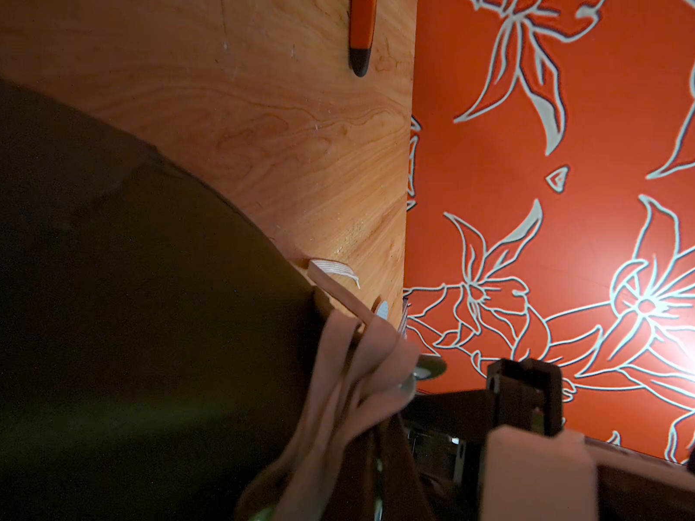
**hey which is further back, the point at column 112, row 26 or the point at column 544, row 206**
The point at column 544, row 206.

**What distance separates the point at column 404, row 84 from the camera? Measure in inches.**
About 15.4 inches.

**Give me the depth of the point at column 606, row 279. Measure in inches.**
About 19.5 inches.

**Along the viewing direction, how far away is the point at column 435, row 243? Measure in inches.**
About 23.8 inches.

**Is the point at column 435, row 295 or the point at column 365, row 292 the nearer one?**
The point at column 365, row 292.

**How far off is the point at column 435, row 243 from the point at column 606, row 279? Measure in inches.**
About 12.6 inches.

